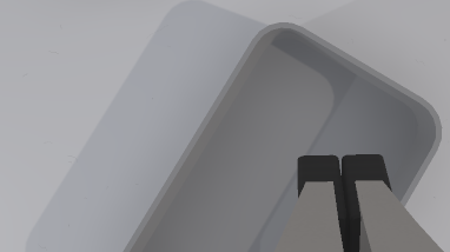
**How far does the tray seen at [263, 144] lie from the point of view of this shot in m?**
0.295 m

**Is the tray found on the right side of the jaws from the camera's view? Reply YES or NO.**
NO

